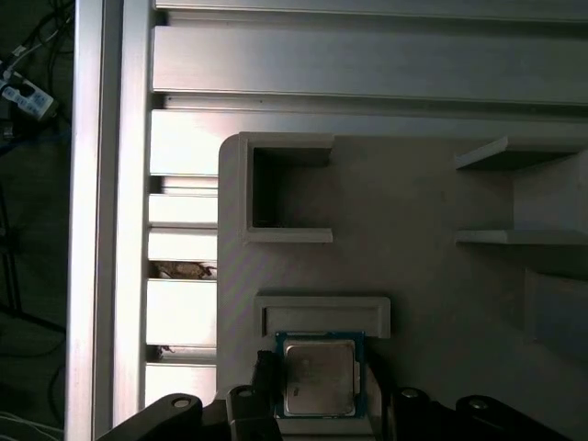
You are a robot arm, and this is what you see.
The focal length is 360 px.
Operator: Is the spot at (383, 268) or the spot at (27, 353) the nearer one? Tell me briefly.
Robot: The spot at (383, 268), it seems.
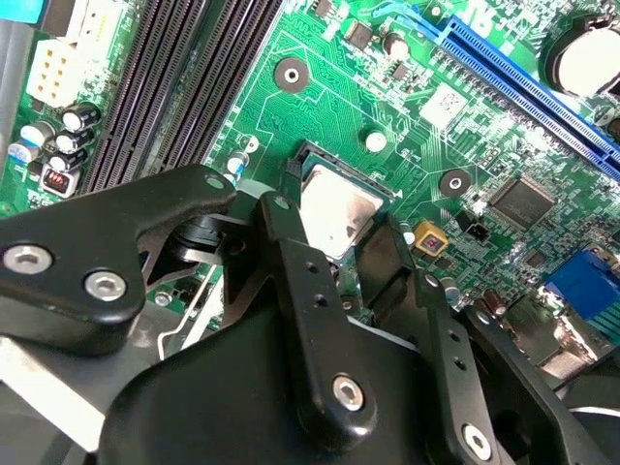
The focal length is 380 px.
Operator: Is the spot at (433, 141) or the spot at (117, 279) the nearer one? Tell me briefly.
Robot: The spot at (117, 279), it seems.
